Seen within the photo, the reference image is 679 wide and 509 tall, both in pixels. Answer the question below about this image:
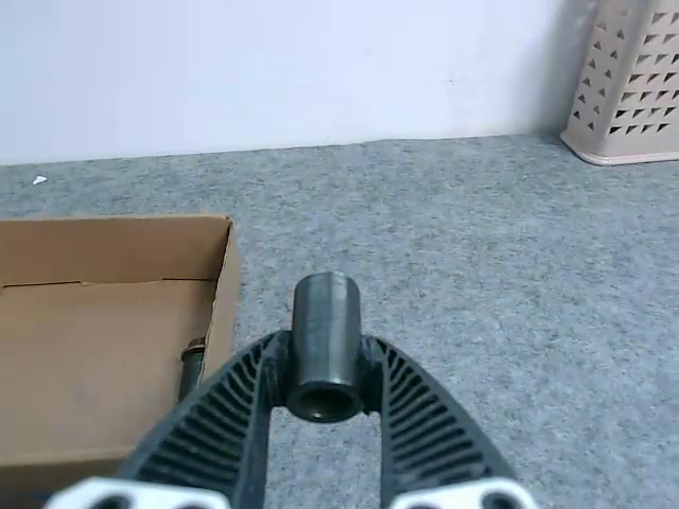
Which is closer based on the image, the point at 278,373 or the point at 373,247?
the point at 278,373

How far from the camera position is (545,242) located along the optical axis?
14.12 inches

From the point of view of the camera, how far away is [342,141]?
1.538ft

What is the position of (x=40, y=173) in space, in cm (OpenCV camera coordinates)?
(-27.1, -7.1, 41.7)

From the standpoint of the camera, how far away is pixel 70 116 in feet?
1.355

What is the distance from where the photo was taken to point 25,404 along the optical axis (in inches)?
9.63

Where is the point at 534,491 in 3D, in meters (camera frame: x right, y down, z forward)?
(0.083, 0.108, 0.220)

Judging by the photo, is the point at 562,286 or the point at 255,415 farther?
the point at 562,286

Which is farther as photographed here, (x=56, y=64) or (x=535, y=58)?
(x=535, y=58)

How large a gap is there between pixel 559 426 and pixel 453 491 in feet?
0.658

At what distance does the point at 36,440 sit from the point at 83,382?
35mm

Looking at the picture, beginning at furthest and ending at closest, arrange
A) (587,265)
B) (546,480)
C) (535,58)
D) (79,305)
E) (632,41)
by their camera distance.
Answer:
1. (535,58)
2. (632,41)
3. (587,265)
4. (79,305)
5. (546,480)

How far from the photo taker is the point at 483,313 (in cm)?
30.3

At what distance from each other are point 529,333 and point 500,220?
0.115 m

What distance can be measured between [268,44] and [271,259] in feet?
0.630

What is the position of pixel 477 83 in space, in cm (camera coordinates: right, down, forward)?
(11.9, -16.3, 45.5)

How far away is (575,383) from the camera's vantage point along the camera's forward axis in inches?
10.40

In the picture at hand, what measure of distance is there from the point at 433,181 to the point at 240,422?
0.351 m

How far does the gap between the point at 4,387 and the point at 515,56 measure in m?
0.461

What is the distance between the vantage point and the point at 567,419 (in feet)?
0.813

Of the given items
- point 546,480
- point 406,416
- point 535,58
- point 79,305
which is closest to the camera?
point 406,416

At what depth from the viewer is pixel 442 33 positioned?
16.55 inches

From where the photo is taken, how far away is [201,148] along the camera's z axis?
0.451 metres
